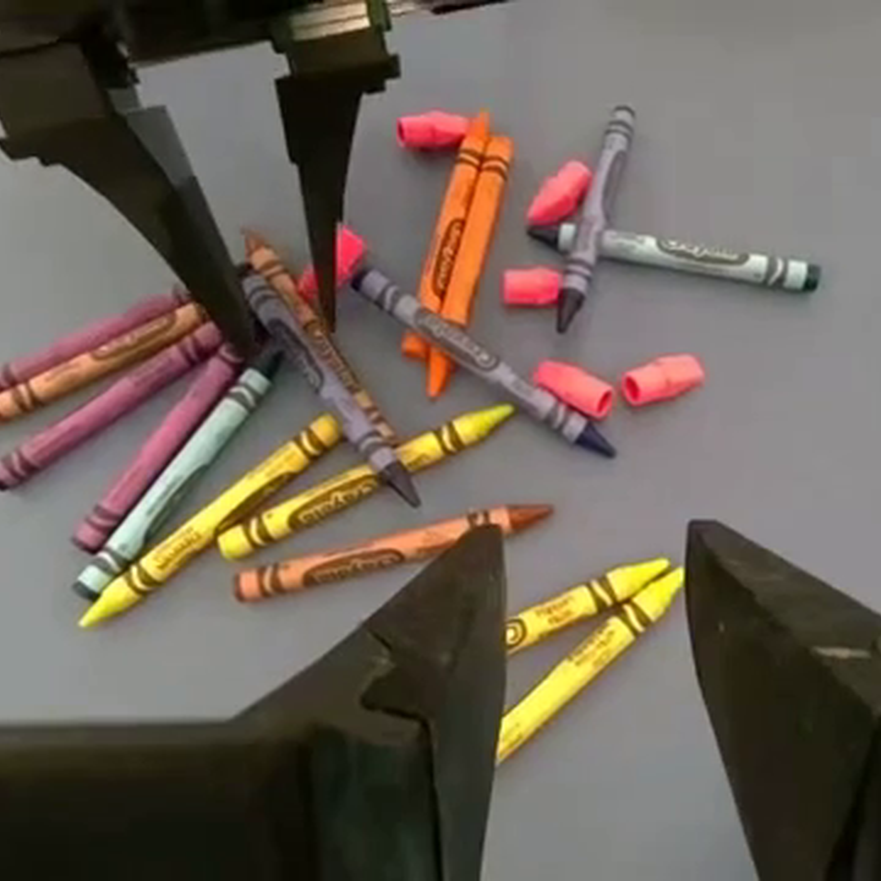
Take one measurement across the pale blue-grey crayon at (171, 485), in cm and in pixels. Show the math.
Physical span: about 8.9 cm
Opposite edges: (83, 595), (280, 351)
Span in the image = sqrt((280 - 83)^2 + (595 - 351)^2) = 314 px
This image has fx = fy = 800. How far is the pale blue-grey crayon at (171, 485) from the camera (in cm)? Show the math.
Depth = focal length * physical span / span in the image = 800 * 8.9 / 314 = 22.7 cm
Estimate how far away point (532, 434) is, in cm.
23.9
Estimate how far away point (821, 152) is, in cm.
26.6
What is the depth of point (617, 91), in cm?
27.7
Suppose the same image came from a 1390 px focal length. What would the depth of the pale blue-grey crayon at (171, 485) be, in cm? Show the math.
Depth = focal length * physical span / span in the image = 1390 * 8.9 / 314 = 39.4 cm
